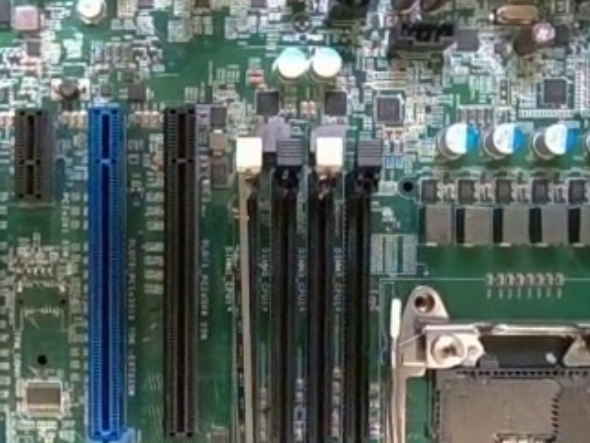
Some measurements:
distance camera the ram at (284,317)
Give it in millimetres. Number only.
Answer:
197
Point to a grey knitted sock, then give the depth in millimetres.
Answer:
Not visible.
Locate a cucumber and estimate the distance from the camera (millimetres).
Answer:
No cucumber visible.
